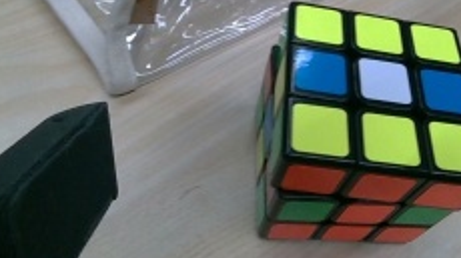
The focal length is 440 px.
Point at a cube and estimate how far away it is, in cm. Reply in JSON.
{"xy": [371, 123], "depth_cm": 11.6}
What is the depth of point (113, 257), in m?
0.141
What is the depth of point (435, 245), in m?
0.161
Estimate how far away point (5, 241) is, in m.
0.061
